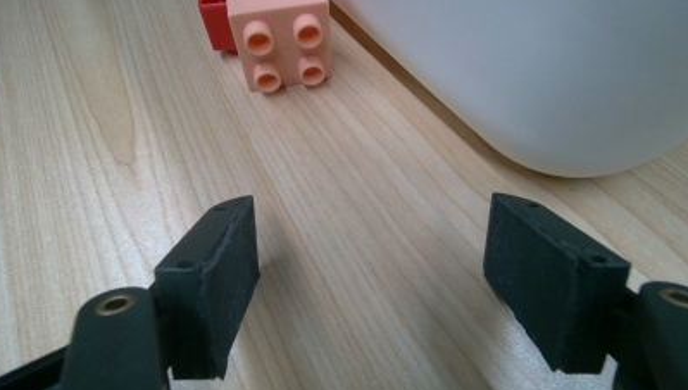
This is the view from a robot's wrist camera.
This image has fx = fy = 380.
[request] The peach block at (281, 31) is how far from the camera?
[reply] 12.3cm
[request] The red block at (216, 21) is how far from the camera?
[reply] 13.6cm
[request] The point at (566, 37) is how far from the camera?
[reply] 8.1cm
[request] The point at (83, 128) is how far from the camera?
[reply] 13.1cm
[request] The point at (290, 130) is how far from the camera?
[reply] 13.1cm
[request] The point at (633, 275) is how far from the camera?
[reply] 10.6cm
